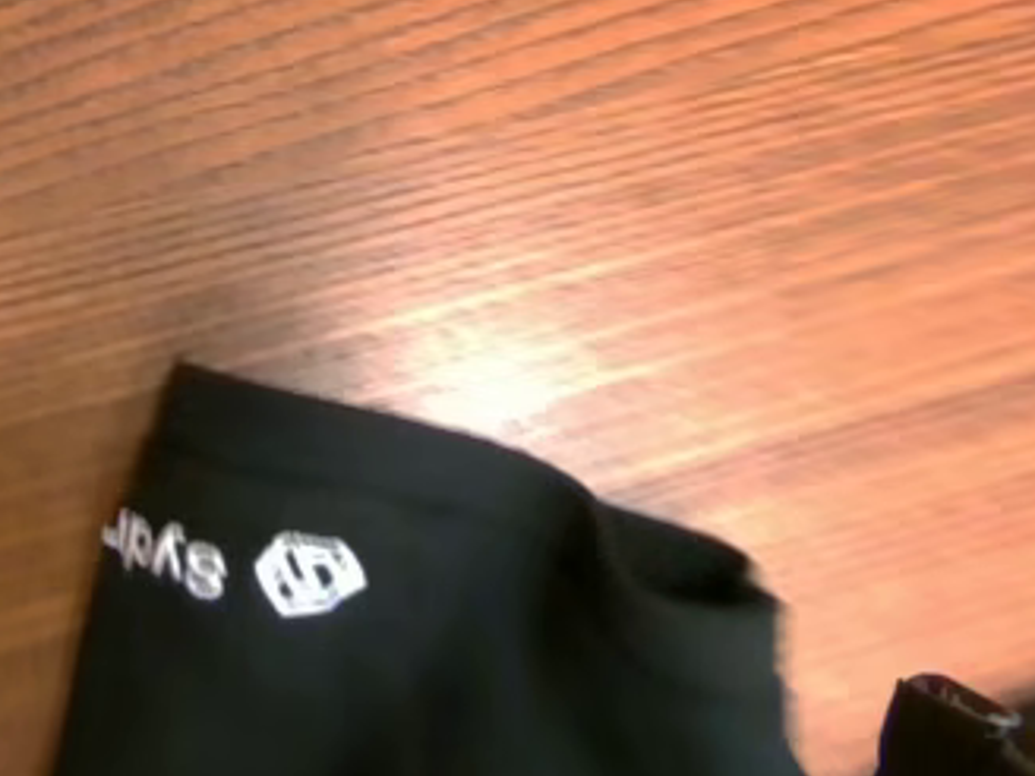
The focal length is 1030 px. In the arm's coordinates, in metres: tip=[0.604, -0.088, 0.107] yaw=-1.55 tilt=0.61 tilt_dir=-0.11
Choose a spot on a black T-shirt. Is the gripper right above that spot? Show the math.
Black T-shirt: pixel (427, 711)
Going straight down, the gripper lands at: (344, 605)
Error right in the picture: about 0.016 m
Error up in the picture: about -0.020 m
Picture right, in the arm's axes = (cos(yaw), sin(yaw)) = (cos(-1.55), sin(-1.55)) = (0.021, -1.000)
Picture up, in the arm's axes = (-sin(yaw), cos(yaw)) = (1.000, 0.021)
Move = error right * picture right + error up * picture up = 0.016 * (0.021, -1.000) + (-0.020) * (1.000, 0.021) = (-0.020, -0.016) m
New position = tip + move = (0.604, -0.088) + (-0.020, -0.016) = (0.584, -0.104) m
Length of the move = sqrt((-0.020)^2 + (-0.016)^2) = 0.026 m
Lined up (within 0.02 m)? 0.026 >= 0.02, so no
